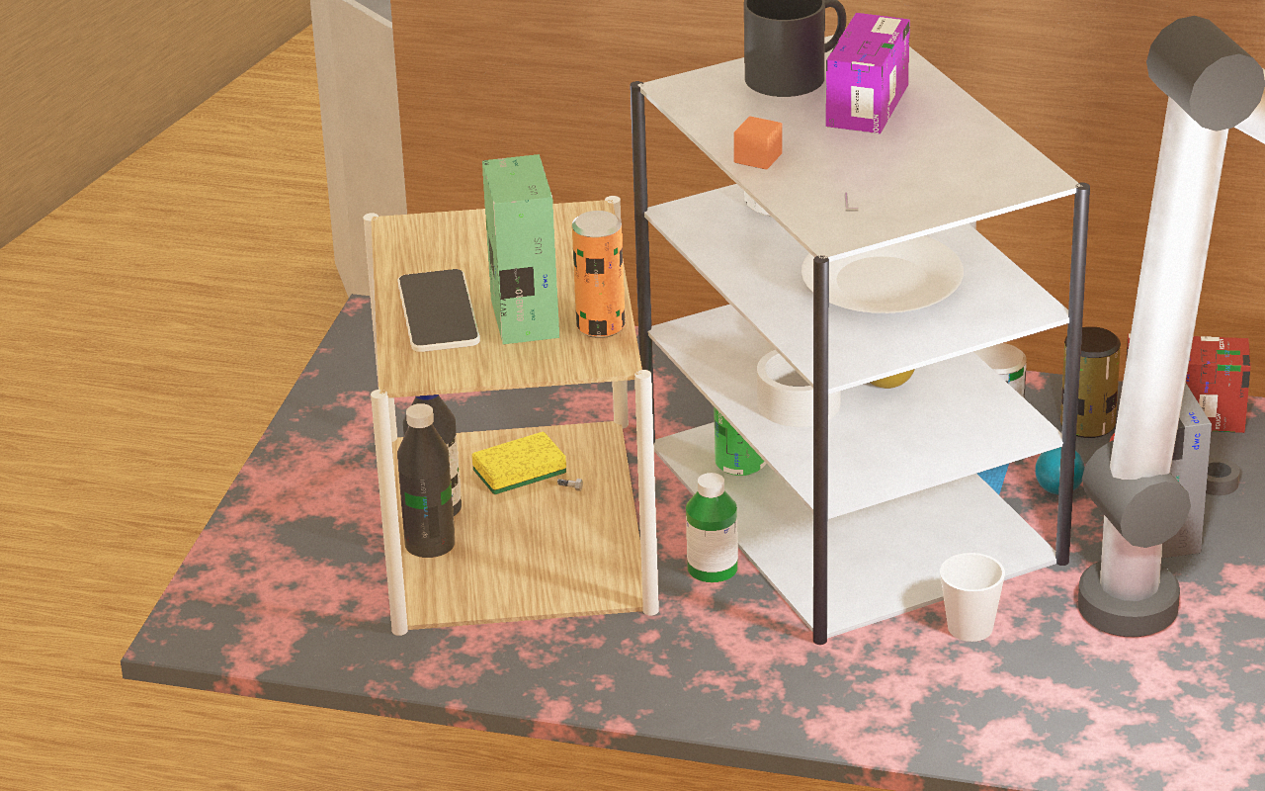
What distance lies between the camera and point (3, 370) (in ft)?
18.05

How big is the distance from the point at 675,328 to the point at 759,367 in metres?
0.19

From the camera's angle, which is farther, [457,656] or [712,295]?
[712,295]

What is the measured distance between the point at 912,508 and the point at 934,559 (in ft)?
0.33

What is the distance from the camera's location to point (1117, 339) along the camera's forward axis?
379.3cm

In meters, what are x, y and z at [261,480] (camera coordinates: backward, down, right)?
(-3.816, 0.101, -0.444)

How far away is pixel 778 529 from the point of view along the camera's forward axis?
145.31 inches

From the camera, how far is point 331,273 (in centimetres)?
574.0

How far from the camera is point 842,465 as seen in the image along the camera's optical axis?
3512 millimetres

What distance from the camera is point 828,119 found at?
3481mm

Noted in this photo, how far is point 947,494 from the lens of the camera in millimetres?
3738

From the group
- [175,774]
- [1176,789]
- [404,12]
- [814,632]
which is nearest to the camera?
[1176,789]

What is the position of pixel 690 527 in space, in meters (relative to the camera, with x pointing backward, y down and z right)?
(-3.593, 0.148, 0.065)

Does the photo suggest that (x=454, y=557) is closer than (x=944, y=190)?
No

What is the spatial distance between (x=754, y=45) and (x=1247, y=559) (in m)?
0.81

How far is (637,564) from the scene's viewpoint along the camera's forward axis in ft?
11.95

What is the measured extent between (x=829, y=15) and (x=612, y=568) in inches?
33.43
